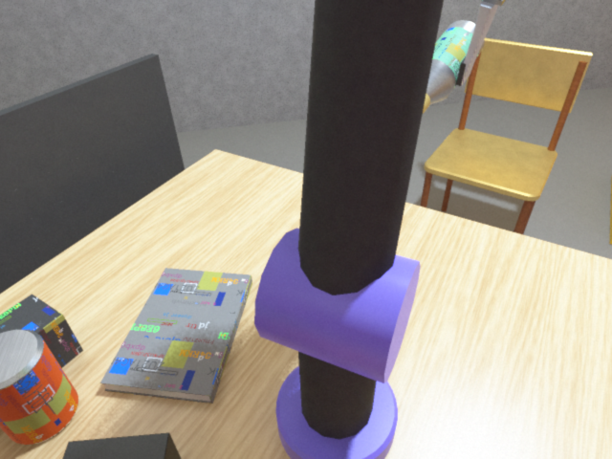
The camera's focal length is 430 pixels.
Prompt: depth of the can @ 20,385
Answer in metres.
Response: 0.420 m.

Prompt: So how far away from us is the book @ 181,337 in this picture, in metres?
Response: 0.559 m.

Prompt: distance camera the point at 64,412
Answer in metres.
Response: 0.478 m.

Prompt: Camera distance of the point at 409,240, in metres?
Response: 0.724 m.

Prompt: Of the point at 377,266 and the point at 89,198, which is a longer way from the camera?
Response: The point at 89,198.

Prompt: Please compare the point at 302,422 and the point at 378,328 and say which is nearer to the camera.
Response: The point at 378,328.

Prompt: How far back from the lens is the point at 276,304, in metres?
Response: 0.329 m.

